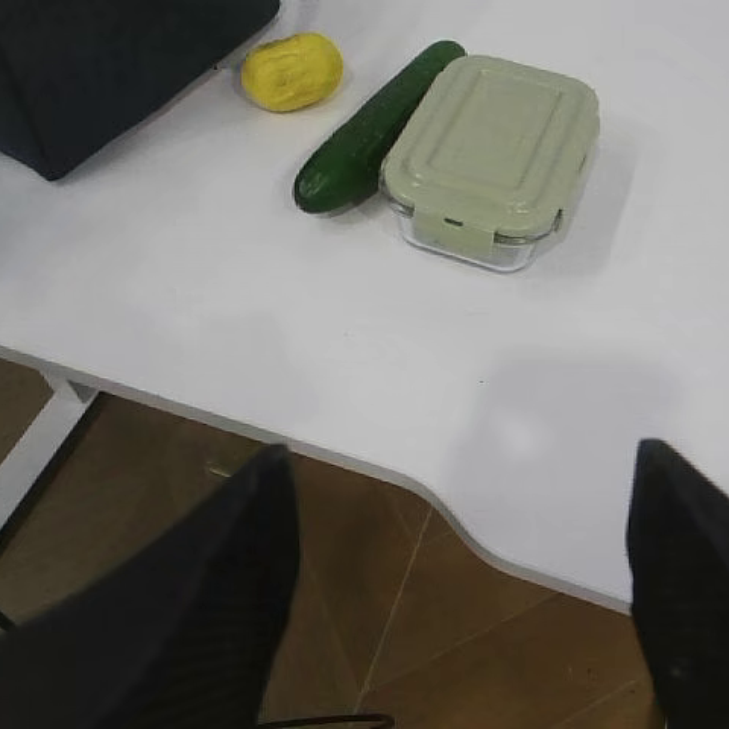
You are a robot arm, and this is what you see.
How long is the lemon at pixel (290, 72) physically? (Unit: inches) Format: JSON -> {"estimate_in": 2.7}
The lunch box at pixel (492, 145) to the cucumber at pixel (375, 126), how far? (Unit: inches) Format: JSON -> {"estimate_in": 3.3}
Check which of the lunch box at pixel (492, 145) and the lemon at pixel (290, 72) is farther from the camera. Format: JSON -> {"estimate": "lemon"}
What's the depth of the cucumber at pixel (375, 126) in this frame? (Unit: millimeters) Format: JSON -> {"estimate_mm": 460}
